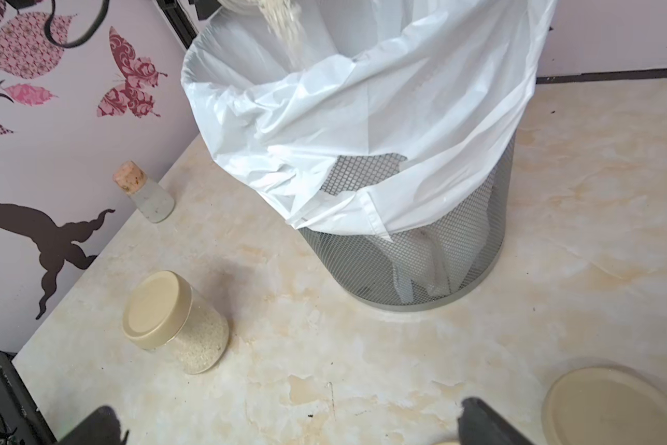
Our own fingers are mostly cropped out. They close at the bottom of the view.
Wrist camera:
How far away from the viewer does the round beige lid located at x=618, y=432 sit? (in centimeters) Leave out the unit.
25.1
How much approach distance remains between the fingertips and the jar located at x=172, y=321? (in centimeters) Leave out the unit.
23.0
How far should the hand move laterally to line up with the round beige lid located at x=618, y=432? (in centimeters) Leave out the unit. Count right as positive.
+23.6
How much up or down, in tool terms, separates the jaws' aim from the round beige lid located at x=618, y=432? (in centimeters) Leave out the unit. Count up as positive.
-14.9
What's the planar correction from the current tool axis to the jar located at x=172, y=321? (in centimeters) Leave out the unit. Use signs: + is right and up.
(-12.9, -16.7)
